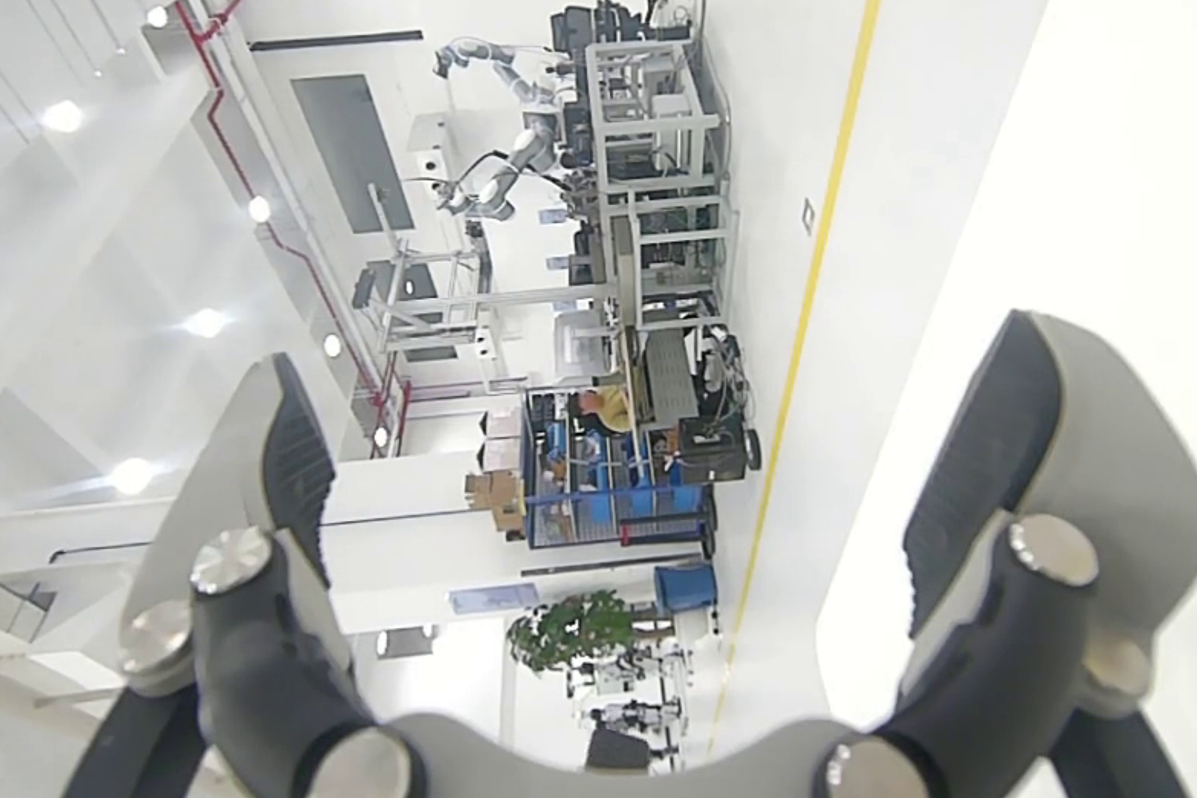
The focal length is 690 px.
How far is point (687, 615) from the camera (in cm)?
568.3
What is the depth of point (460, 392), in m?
6.794
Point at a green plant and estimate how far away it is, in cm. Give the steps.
Position in the image: (590, 622)
Endpoints: (509, 648), (632, 612)
Size in pixels = sqrt((632 - 509)**2 + (648 - 612)**2) = 128 px
Physical size ~ 109.1 cm
Depth = focal length * physical size / size in pixels = 690 * 109.1 / 128 = 588.1 cm
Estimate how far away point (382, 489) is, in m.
5.803
